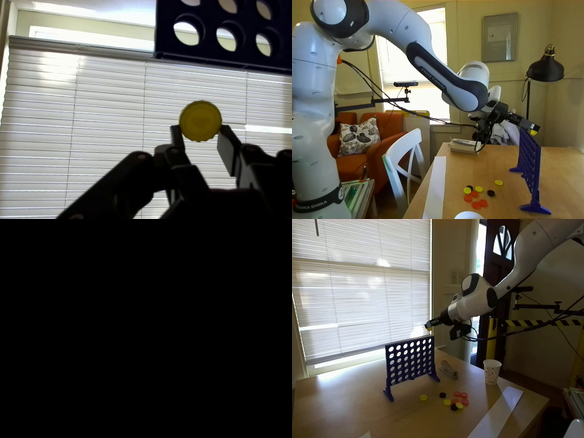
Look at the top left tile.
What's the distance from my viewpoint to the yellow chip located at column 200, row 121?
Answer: In camera coordinates, the yellow chip located at column 200, row 121 has a depth of 15.7 cm.
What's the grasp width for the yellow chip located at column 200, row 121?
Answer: Edge to edge, the yellow chip located at column 200, row 121 spans 3.0 cm.
